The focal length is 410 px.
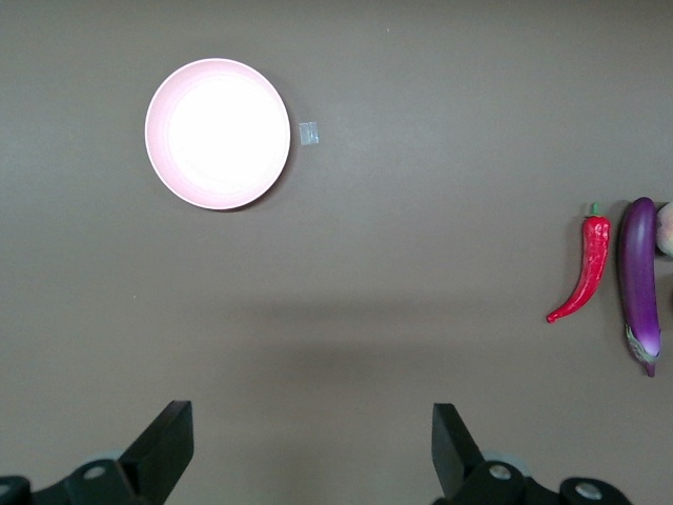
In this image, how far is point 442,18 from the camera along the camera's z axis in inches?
21.27

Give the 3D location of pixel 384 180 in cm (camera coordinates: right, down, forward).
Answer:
(6.2, -10.7, 56.7)

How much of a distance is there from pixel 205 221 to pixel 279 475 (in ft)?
1.313

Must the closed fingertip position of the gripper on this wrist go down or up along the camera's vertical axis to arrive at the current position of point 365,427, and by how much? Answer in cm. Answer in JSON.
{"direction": "down", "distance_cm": 19.3}

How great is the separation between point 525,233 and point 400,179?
19.1 centimetres

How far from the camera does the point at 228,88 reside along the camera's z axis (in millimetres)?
552

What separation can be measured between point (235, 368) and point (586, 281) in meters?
0.514

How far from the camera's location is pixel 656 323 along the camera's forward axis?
0.549 m

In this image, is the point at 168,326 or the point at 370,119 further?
the point at 168,326

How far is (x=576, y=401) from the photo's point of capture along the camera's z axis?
0.590m

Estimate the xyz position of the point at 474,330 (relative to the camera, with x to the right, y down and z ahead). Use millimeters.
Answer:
(194, 106, 585)

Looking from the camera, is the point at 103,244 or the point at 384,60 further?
the point at 103,244

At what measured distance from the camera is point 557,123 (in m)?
0.548

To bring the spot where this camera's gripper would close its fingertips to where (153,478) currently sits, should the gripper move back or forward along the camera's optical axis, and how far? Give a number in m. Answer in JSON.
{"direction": "back", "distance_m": 0.046}

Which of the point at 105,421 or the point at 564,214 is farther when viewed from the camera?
the point at 105,421

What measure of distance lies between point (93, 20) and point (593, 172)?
0.720 meters

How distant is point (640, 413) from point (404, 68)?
599 millimetres

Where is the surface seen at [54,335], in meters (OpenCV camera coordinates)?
(-0.433, 0.118, 0.613)

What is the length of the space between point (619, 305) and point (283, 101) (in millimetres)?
555

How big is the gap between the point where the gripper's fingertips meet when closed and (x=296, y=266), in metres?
0.427

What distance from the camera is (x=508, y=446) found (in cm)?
60.1

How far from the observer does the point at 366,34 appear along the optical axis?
1.794ft

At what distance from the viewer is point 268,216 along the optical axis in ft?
1.899

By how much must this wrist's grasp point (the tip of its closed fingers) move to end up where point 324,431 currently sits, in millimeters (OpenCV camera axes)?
(-13, 201, 447)

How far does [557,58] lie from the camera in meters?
0.538
